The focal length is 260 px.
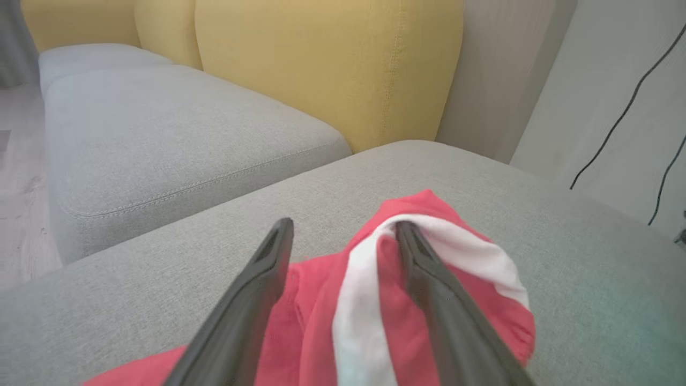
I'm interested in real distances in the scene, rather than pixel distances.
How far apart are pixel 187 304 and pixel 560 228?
40.7 cm

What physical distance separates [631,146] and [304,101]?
3.051 feet

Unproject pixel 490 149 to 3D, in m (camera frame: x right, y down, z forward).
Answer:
(0.431, -0.160, 0.761)

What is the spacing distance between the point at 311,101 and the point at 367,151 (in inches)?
13.10

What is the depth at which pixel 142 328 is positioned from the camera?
174 mm

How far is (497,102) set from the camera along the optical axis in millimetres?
703

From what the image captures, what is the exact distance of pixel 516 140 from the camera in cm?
85.9

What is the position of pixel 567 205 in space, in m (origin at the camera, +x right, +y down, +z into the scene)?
(0.326, 0.001, 0.370)

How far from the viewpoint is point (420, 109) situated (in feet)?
2.23

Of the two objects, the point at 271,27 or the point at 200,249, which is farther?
the point at 271,27

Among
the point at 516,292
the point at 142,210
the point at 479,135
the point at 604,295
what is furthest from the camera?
the point at 479,135

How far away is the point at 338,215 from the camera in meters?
0.29

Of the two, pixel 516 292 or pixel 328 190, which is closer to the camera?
pixel 516 292

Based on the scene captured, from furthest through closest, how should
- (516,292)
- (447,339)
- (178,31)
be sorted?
(178,31)
(516,292)
(447,339)

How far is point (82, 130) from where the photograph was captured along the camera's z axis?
50.6cm

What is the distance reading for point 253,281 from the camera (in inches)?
2.94

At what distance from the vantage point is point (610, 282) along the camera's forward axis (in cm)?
25.0

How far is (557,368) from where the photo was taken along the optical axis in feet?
0.58

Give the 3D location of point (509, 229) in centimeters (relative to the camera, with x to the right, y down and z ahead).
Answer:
(19.3, 2.9, 30.1)

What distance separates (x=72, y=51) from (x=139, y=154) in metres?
1.82

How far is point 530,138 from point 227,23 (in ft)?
3.82

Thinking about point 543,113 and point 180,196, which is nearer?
point 180,196

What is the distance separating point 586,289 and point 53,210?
683 mm
